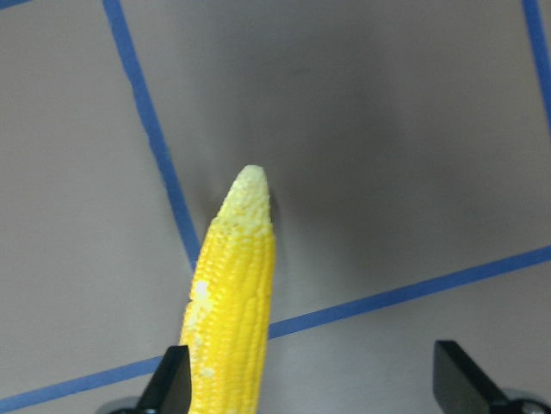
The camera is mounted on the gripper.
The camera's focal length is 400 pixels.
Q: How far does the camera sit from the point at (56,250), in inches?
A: about 10.0 in
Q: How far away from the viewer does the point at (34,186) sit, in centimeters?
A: about 24.9 cm
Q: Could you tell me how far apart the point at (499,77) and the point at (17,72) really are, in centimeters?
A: about 29.2 cm
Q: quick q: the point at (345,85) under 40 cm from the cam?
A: yes
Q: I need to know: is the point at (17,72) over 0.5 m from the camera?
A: no
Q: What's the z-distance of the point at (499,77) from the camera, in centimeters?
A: about 24.3 cm
